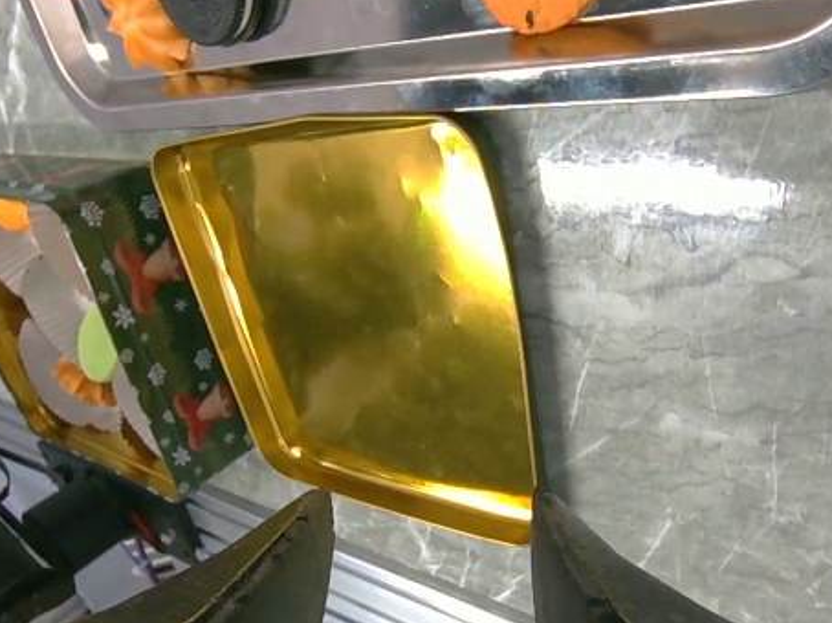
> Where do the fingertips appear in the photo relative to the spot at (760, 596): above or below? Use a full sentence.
In the photo, the fingertips are above the spot at (760, 596).
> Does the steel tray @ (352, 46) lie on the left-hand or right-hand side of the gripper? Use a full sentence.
To bring the tool in line with the steel tray @ (352, 46), nudge it left.
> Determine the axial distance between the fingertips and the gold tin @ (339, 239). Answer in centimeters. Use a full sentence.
Only counting the approach direction, the gold tin @ (339, 239) is forward of the fingertip plane by 16.0 centimeters.
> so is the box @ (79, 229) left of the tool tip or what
Yes.
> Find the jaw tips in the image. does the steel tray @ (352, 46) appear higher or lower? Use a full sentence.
In the image, the steel tray @ (352, 46) appears higher than the jaw tips.
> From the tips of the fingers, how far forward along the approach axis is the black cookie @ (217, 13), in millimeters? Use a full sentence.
The forward offset of the black cookie @ (217, 13) from the gripper's fingertips along the gripper's pointing direction is 185 millimeters.
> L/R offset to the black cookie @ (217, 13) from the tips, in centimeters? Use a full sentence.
Compared with the fingertips, the black cookie @ (217, 13) sits off to the side by 7.9 centimeters to the left.
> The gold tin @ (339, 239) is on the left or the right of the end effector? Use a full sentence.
Aligning the TCP with the gold tin @ (339, 239) requires a shift to the left.
